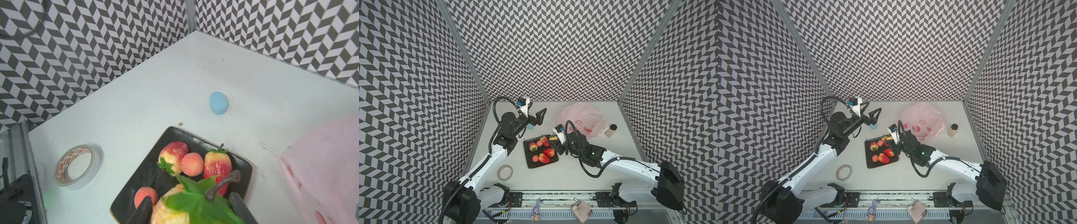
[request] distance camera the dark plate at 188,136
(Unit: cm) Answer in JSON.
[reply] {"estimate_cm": 35.1}
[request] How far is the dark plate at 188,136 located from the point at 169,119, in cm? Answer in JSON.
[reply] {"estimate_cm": 7.7}
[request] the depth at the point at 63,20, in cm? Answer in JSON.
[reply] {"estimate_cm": 42.3}
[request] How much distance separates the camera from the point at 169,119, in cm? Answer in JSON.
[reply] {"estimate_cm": 40.0}
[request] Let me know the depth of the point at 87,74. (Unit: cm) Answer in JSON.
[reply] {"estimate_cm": 52.6}
